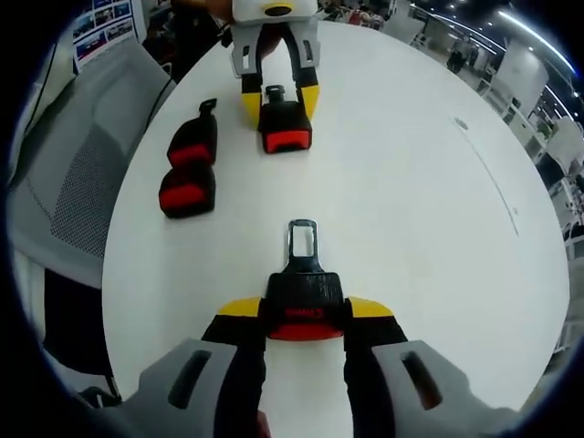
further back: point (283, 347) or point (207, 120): point (207, 120)
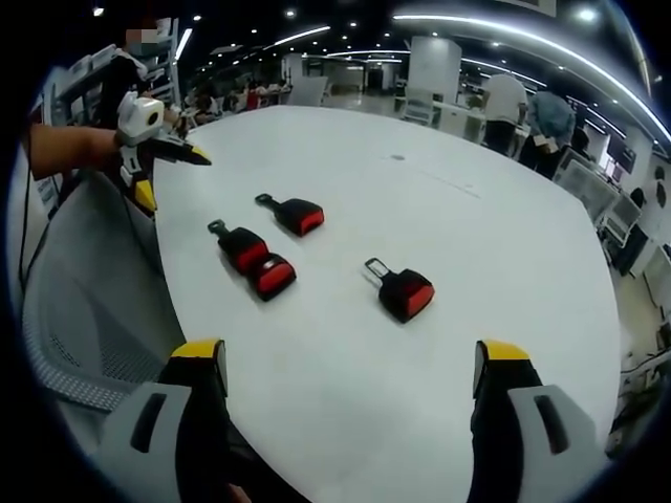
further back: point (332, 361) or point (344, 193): point (344, 193)
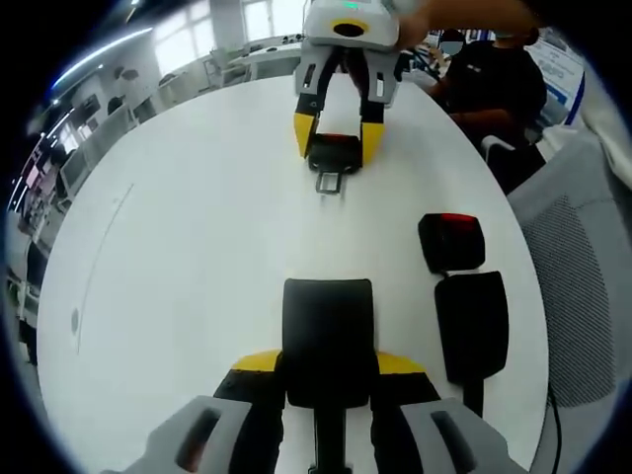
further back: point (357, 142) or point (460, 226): point (357, 142)
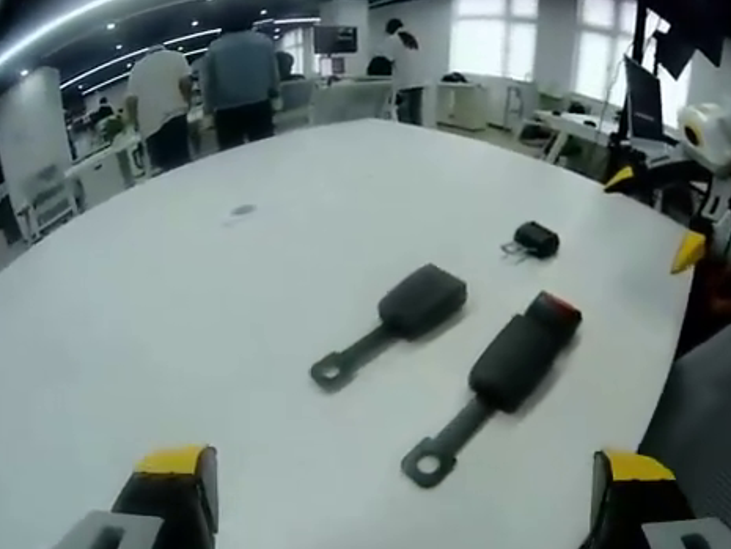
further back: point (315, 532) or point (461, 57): point (461, 57)
